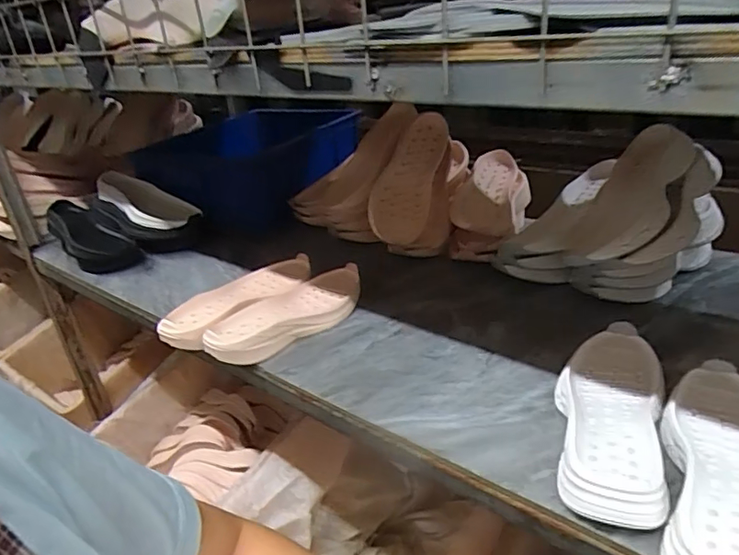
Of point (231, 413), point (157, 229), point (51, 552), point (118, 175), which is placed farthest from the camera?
point (231, 413)

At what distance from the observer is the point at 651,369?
62.5cm

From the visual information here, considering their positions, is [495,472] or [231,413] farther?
[231,413]

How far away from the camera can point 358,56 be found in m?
0.42

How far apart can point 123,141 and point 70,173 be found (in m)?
0.49

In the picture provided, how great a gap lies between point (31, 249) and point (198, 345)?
2.379 feet

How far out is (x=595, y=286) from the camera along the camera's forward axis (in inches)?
30.53

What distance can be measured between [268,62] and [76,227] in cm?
88.7

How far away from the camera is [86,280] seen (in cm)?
109.3

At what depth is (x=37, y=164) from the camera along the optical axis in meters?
1.43

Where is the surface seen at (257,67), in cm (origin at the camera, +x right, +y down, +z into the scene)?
(-10.3, -19.5, 50.6)

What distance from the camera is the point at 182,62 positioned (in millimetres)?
573

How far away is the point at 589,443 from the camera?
524 mm

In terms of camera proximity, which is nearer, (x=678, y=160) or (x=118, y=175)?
(x=678, y=160)

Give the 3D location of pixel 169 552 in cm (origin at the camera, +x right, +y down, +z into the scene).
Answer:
(-10.6, 14.6, 29.0)

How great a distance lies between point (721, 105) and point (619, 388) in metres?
0.41

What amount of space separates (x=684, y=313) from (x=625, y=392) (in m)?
0.25

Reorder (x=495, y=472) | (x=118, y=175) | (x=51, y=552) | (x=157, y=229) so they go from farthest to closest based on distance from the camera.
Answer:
(x=118, y=175) > (x=157, y=229) > (x=495, y=472) > (x=51, y=552)

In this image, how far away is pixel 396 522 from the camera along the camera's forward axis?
1.34m

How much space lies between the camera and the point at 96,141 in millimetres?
1967

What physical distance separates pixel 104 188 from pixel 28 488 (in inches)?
43.65

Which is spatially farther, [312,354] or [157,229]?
[157,229]

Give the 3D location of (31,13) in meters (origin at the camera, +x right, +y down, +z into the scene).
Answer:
(-0.475, -0.372, 0.769)
